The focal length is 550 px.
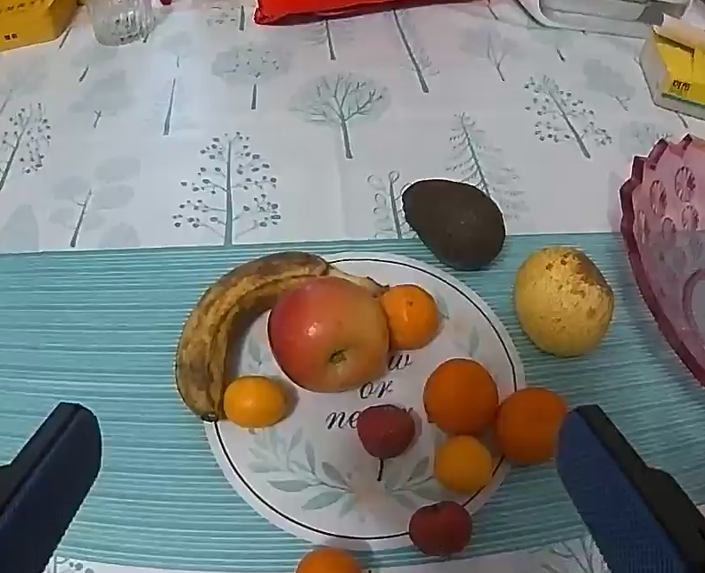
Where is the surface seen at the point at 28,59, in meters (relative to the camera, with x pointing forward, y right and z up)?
(0.551, -0.399, 0.278)

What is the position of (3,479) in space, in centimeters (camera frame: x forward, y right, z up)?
(7.7, -5.9, -3.4)

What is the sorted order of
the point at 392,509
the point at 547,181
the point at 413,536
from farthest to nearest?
the point at 547,181 > the point at 392,509 > the point at 413,536

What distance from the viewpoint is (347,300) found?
1.012 feet

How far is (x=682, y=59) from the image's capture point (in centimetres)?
49.9

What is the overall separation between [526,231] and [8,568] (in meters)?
0.408

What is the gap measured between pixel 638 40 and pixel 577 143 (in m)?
0.290

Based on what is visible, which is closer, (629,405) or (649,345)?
(629,405)

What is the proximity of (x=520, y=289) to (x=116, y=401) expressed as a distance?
0.270m

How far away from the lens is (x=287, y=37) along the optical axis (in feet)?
1.851

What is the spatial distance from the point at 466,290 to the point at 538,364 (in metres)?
0.074

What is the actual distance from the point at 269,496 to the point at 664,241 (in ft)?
1.130

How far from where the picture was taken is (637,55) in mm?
588

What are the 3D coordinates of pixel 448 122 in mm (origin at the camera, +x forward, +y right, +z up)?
(488, 90, 151)

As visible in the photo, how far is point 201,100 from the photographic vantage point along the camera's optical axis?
1.629ft

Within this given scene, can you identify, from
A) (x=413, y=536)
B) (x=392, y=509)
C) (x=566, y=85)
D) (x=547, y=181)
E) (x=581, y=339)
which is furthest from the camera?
(x=566, y=85)

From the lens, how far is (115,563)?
26.7cm

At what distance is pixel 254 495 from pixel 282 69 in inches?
16.22

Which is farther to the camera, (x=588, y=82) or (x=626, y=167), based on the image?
(x=588, y=82)

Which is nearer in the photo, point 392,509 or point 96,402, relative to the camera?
point 392,509

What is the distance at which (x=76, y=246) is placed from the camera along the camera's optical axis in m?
0.393

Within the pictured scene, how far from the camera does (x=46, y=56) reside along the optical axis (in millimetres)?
552

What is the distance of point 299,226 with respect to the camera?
0.411 metres
